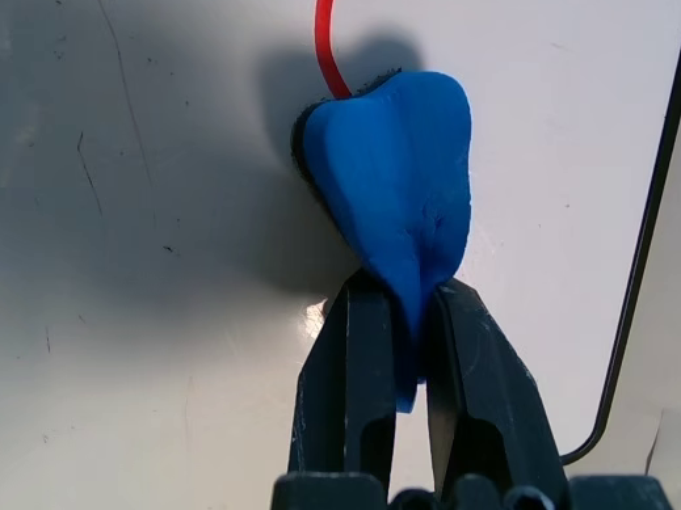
> Estimate how far from the lens the eraser at column 396, row 198 is. I need it in m. Answer in JSON.
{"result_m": 0.105}
> Camera distance of the spot at column 168, row 244? I need it in m. Answer in JSON.
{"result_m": 0.115}
> Distance of the spot at column 577, row 12 from camera < 0.057 m? Answer in JSON.
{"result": false}
> How far does the camera sit from the spot at column 415, row 321? I need it in m. Answer in JSON.
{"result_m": 0.109}
> How far would I have to move to get from the eraser at column 396, row 198 to the spot at column 353, row 492 in a straight line? I need it in m. Answer in JSON.
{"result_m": 0.060}
